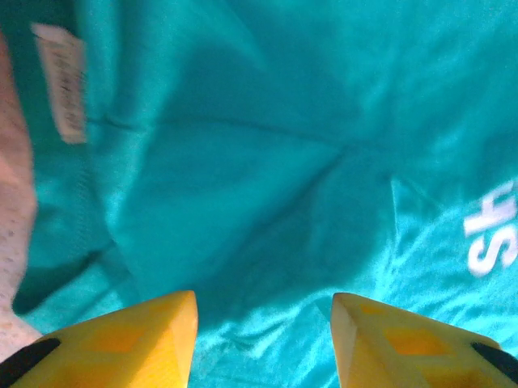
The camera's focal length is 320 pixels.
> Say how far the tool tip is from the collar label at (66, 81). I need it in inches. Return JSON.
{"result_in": 4.6}
